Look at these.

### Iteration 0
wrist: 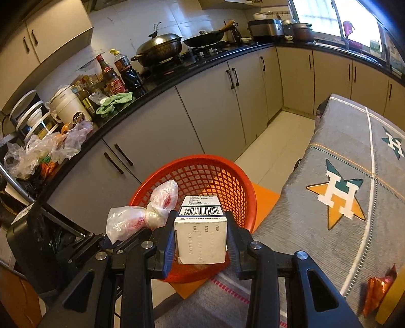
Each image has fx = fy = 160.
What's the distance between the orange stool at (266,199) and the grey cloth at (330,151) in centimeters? ~19.8 cm
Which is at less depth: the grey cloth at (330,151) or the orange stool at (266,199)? the grey cloth
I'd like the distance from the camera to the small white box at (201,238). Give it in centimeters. ~9.5 cm
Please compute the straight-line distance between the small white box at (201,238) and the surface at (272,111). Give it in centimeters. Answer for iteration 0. ~153.9 cm

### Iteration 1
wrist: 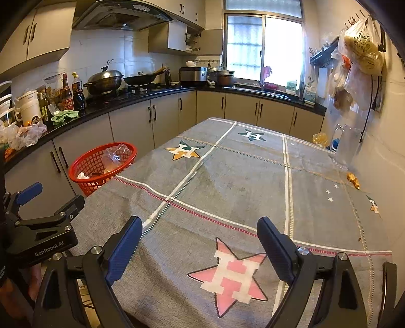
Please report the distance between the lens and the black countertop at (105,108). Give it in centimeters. ~75.7 cm
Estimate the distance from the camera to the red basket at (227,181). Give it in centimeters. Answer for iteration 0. ~24.1 cm
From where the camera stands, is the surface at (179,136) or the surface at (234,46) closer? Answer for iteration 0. the surface at (179,136)
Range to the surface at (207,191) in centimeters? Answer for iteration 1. ~28.5 cm
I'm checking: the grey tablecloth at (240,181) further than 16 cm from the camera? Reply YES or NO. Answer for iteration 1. YES
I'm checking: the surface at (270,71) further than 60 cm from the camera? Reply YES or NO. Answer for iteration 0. YES
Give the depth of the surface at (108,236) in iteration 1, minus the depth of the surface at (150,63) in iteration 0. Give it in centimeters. -59.1 cm
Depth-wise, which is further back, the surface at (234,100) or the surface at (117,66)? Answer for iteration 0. the surface at (234,100)
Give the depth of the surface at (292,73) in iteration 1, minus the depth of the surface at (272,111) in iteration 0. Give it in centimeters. 20.5 cm
